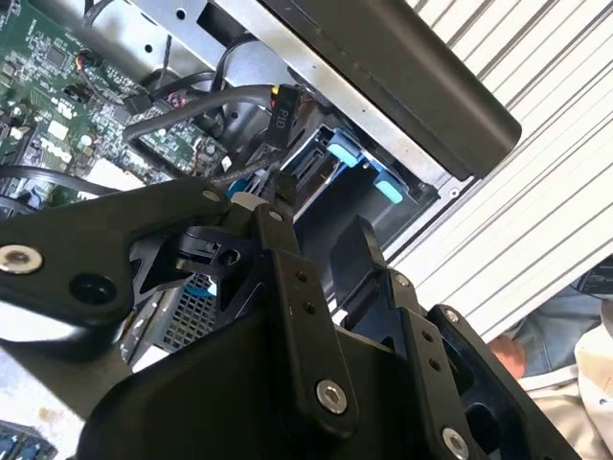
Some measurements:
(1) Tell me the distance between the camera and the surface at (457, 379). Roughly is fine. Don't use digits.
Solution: ten centimetres
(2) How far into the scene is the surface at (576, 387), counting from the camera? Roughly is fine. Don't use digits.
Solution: sixty-six centimetres
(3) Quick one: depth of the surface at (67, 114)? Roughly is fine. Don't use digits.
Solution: thirty-one centimetres
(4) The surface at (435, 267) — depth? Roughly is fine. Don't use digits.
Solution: forty-one centimetres
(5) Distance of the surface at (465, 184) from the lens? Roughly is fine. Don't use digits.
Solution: eighteen centimetres
